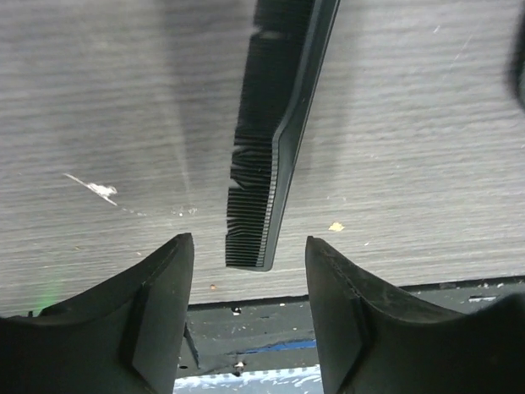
For the fingers to line up with the black comb seen at [292, 14], the hand should shift 0.6 inches to the right.
Ignoring sideways offset, the black comb seen at [292, 14] is ahead of the fingertips along the gripper's axis by 1.0 inches.
